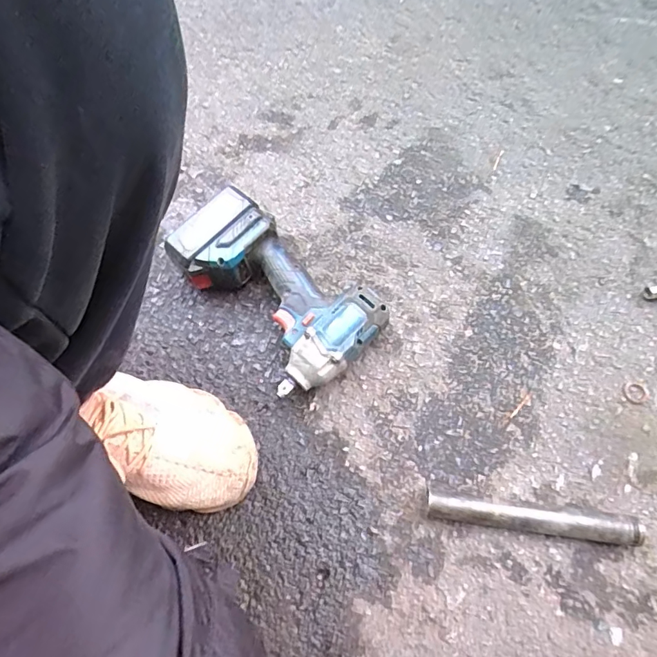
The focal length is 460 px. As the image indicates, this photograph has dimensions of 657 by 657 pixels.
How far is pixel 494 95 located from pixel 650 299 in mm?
351

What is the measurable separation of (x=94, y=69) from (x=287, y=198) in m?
0.502

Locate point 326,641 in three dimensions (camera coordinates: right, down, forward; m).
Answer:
(-0.001, 0.289, 0.430)

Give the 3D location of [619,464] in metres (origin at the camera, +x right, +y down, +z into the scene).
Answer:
(0.298, 0.139, 0.475)

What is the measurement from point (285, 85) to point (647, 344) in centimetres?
59.3

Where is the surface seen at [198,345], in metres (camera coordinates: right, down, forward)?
(-0.155, 0.020, 0.551)

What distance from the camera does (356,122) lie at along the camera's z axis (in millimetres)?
670

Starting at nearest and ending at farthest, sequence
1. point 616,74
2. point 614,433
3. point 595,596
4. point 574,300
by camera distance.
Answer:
point 595,596, point 614,433, point 574,300, point 616,74

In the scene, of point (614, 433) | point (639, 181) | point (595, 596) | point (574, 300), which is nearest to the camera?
point (595, 596)

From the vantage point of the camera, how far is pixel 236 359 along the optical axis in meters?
0.541

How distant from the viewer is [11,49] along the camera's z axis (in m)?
0.116

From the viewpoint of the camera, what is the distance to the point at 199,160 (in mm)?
652

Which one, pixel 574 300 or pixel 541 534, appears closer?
pixel 541 534

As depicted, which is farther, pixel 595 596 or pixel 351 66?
pixel 351 66

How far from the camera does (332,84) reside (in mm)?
700

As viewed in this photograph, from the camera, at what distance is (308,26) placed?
2.414 ft

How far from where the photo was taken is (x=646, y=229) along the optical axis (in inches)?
22.70

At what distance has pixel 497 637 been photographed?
0.424m

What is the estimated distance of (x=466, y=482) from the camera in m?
0.477

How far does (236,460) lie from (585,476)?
352mm

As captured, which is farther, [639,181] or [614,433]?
[639,181]

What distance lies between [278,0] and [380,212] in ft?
1.430

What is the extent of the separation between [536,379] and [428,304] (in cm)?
14.6
